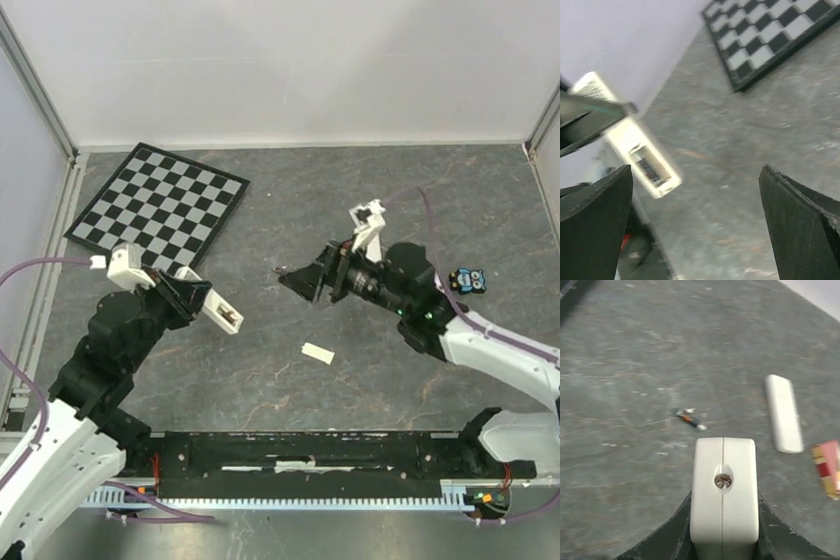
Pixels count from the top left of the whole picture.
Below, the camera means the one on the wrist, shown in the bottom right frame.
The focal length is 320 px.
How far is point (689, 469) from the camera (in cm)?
38.9
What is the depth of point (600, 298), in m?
0.375
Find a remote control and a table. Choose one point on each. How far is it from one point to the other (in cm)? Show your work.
Remote control: pixel (723, 493), depth ≈ 9.6 cm
Table: pixel (598, 427), depth ≈ 32.9 cm
Offset across the image ≈ 14.1 cm
Depth offset = 32.9 - 9.6 = 23.3 cm
Distance = √(offset across the image² + depth offset²) = √(14.1² + 23.3²) = 27.2 cm
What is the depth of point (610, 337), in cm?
36.9
